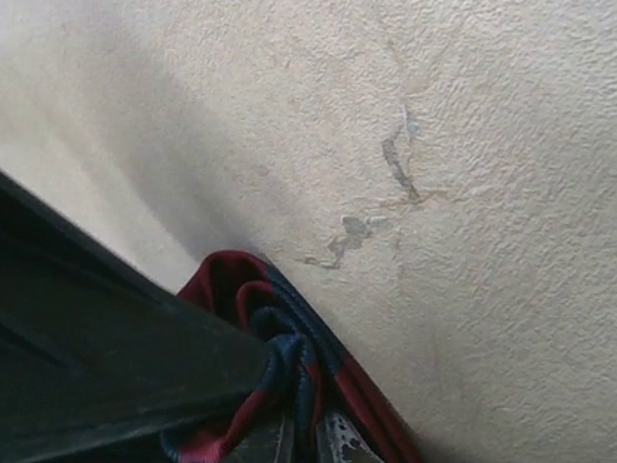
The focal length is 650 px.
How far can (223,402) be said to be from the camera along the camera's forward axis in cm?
12.5

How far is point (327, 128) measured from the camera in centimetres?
12.1

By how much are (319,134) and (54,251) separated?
2.34 inches

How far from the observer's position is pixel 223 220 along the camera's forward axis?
0.165 metres

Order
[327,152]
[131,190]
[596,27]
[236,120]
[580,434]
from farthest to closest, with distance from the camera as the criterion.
[131,190] → [236,120] → [327,152] → [580,434] → [596,27]

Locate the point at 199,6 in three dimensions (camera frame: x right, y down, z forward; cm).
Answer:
(-2.3, -4.8, 13.9)

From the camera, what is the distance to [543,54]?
0.083 meters

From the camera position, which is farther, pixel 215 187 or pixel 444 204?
pixel 215 187

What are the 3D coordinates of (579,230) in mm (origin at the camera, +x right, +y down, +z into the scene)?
(37, 0, 88)

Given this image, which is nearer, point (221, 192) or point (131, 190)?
point (221, 192)

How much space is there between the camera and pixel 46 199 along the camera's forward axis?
0.281m

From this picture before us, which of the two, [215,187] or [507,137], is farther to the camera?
[215,187]

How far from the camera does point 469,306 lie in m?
0.109

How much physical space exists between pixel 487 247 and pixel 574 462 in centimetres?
3.8

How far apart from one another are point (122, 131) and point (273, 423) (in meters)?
0.109

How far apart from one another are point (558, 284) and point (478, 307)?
1.7 centimetres

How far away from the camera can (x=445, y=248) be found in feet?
0.355

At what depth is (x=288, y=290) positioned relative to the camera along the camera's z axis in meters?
0.150

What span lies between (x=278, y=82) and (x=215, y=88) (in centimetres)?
2.4

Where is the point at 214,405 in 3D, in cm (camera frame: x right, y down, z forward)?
(-1.8, 3.4, 12.4)

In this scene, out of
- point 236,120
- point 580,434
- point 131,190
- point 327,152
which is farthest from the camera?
point 131,190

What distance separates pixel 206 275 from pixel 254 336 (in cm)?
2.1

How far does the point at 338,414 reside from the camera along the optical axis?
134mm
